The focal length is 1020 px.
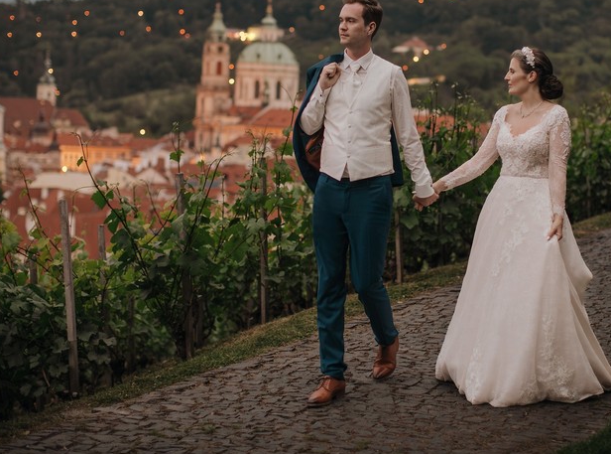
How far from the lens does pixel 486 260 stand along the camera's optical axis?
4.32 m

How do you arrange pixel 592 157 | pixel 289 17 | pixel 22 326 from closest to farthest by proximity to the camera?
pixel 22 326 → pixel 592 157 → pixel 289 17

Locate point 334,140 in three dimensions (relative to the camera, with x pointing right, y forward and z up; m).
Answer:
(0.12, 4.18, 0.36)

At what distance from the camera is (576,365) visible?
13.6 ft

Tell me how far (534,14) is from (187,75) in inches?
473

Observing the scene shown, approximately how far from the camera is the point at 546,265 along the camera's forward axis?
416 cm

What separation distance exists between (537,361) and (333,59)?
1507 millimetres

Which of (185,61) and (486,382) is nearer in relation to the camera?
(486,382)

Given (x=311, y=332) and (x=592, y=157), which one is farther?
(x=592, y=157)

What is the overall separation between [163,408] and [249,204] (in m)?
1.89

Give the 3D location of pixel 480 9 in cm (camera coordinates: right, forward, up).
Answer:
(275, 1568, 341)

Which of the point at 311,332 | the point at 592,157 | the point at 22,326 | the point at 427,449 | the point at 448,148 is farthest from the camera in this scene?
the point at 592,157

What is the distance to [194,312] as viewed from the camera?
571 centimetres

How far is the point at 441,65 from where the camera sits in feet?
49.2

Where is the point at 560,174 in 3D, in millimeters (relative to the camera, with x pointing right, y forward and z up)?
(1073, 4202, 219)

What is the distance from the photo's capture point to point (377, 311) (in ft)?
14.4

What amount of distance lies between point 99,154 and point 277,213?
12.5 m

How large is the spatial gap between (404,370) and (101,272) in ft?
5.62

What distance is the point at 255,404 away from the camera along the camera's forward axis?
430 centimetres

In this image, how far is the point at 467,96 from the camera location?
7985mm

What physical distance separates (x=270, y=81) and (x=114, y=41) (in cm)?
2535

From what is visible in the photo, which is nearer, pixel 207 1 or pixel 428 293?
pixel 428 293

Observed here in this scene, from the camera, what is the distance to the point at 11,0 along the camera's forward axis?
8555 millimetres
